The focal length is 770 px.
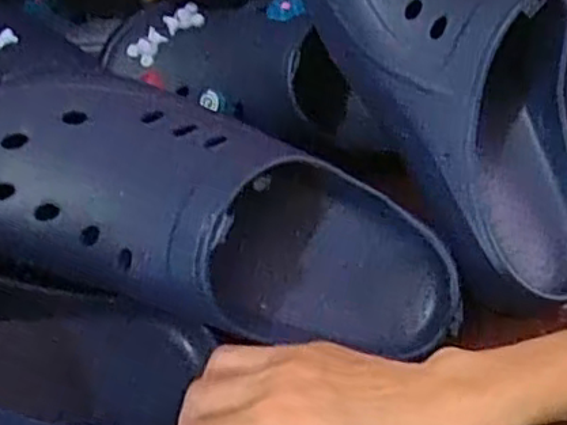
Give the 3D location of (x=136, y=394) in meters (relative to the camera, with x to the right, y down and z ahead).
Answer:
(-0.080, 0.101, 0.436)

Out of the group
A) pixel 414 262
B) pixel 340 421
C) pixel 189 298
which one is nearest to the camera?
pixel 340 421

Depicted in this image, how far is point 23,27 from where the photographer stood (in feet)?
1.76

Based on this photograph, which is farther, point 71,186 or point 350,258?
point 350,258

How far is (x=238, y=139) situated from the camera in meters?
0.41

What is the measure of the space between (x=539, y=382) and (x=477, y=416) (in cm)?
3.4

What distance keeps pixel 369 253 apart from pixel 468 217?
0.07 meters

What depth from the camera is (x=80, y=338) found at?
1.444 feet

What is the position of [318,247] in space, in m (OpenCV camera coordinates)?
(0.021, 0.021, 0.459)

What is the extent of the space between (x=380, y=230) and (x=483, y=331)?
98mm

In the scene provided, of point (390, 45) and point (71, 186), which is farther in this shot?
point (390, 45)

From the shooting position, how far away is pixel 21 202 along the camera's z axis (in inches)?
16.06

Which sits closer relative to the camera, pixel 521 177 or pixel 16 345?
pixel 16 345

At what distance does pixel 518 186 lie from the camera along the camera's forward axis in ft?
1.58

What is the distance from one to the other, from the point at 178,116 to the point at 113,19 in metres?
0.24

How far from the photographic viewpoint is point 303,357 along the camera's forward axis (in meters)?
0.36

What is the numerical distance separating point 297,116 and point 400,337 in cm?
15.8

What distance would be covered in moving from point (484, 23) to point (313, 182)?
131mm

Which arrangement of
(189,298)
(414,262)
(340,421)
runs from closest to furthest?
(340,421) → (189,298) → (414,262)

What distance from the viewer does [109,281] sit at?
410 mm

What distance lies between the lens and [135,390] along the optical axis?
1.433ft

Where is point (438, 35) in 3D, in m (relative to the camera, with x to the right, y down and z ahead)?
(0.088, -0.100, 0.437)

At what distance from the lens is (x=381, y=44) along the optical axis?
0.46 m
